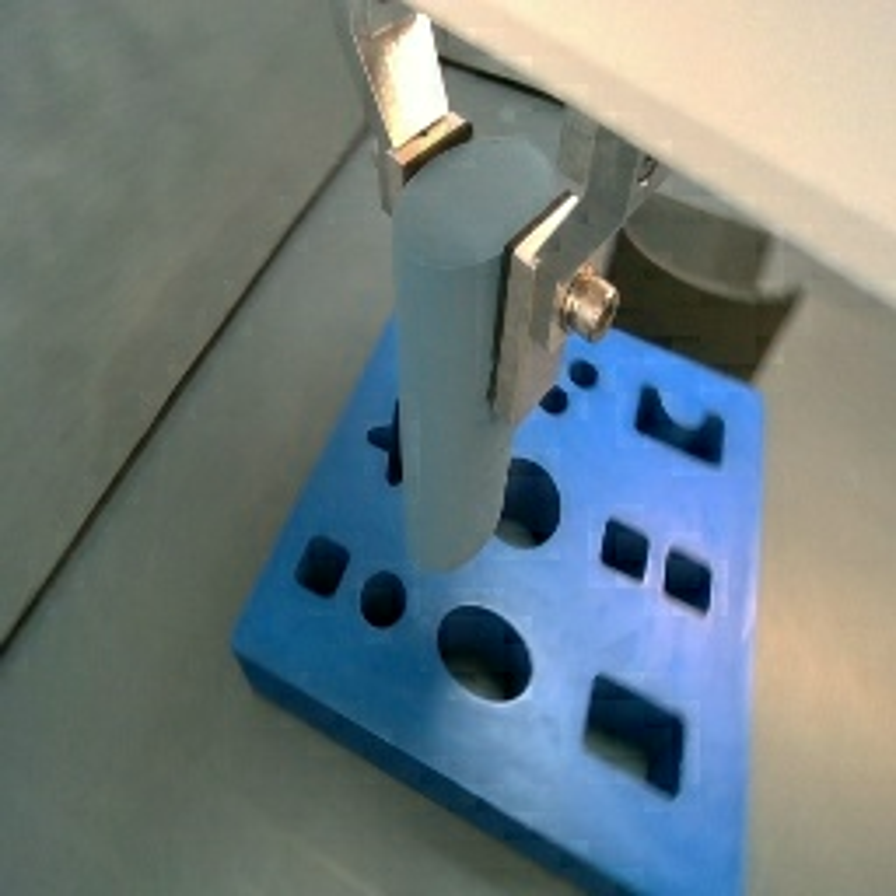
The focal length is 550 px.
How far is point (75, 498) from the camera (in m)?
0.32
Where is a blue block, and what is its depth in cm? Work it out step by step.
Location: (575, 687)
Opposite edges: (255, 596), (751, 619)
Size in pixels = √((751 - 255)² + (619 - 596)²) = 497 px
Physical size ≈ 24.1 cm
Distance = focal length × physical size / size in pixels = 550 × 24.1 / 497 = 26.7 cm
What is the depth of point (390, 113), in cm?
12.4
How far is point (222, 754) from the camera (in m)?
0.28
